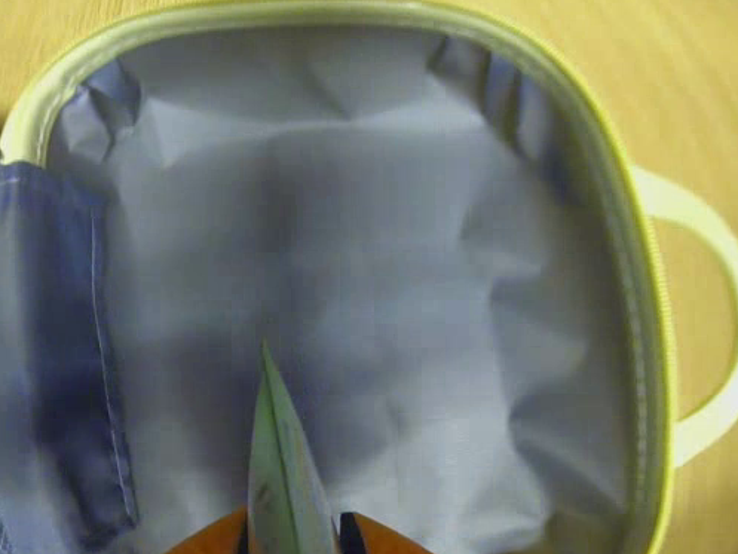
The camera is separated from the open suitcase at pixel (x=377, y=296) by 208 mm.
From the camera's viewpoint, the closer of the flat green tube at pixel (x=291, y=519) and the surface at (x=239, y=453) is the flat green tube at pixel (x=291, y=519).
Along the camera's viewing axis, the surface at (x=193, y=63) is 185 mm out.
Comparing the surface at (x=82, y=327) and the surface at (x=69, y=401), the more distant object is the surface at (x=82, y=327).
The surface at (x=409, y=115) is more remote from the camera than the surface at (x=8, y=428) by 110 mm.
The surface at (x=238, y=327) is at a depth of 194 mm.
